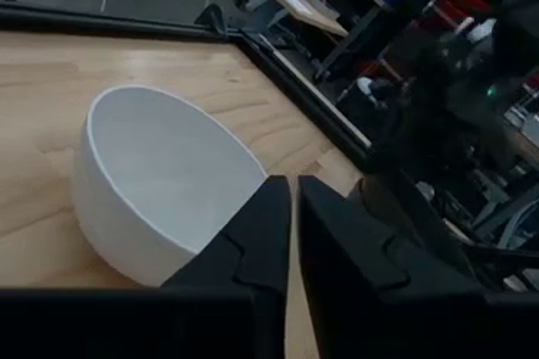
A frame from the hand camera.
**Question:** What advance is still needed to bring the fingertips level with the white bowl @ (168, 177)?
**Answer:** Something like 0.217 metres.

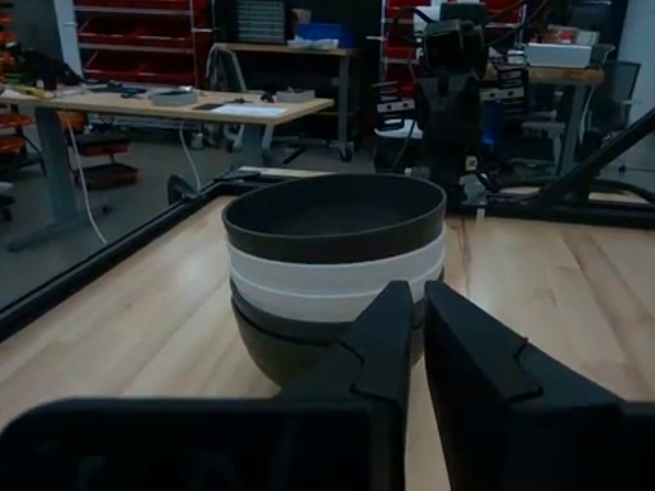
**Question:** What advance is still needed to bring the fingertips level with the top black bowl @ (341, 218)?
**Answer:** Something like 0.278 metres.

